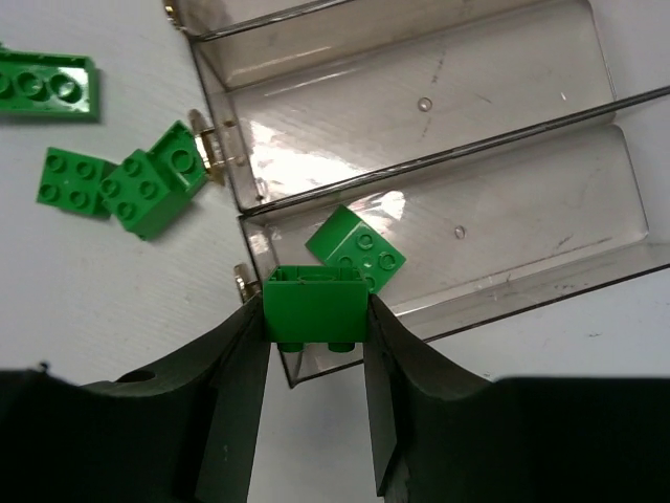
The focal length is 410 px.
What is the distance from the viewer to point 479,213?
0.244 meters

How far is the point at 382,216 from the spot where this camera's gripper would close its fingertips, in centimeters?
10.7

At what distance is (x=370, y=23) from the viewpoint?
20.8cm

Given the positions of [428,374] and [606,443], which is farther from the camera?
[428,374]

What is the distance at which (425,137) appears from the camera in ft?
0.793

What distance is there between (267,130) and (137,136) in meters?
0.076

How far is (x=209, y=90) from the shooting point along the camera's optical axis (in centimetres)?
18.0

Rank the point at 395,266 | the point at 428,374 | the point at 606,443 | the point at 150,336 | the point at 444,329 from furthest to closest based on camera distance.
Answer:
the point at 150,336, the point at 395,266, the point at 444,329, the point at 428,374, the point at 606,443

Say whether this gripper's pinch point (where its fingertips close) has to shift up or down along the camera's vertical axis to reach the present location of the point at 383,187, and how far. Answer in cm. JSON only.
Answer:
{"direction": "up", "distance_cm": 5.8}

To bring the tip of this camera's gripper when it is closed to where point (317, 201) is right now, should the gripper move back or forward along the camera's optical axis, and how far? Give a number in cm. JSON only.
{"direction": "forward", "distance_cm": 8.6}

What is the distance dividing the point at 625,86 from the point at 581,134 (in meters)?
0.037

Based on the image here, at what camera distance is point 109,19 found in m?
0.236

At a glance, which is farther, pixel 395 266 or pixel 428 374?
pixel 395 266

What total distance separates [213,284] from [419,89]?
6.58 inches

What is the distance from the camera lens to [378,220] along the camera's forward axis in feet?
0.795

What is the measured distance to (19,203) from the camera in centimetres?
23.8

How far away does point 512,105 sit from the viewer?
0.242 metres

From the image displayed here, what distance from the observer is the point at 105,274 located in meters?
0.240

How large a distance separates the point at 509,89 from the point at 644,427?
252 mm

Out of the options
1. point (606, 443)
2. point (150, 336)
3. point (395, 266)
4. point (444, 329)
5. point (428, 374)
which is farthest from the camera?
point (150, 336)

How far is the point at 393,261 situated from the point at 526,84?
0.136 meters

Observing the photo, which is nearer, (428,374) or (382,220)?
(428,374)

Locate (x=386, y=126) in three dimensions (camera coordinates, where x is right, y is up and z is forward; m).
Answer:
(0.030, 0.077, 0.241)

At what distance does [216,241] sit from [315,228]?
0.059 metres

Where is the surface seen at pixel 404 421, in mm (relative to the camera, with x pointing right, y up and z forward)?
(11, -26, 64)

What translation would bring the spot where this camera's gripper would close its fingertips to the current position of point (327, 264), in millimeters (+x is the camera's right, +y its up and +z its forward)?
(2, 13, 72)

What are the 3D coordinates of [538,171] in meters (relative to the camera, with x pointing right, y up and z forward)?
(0.122, 0.052, 0.244)
